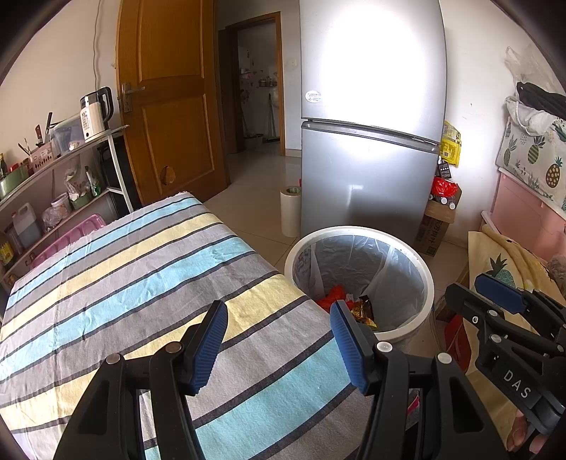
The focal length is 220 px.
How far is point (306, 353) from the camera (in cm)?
17.9
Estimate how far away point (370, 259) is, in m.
0.421
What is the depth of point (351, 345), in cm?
8.0
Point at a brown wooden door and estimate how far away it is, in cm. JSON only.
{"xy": [170, 106], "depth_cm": 101.3}
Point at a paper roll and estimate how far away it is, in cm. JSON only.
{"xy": [291, 211], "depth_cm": 109.0}
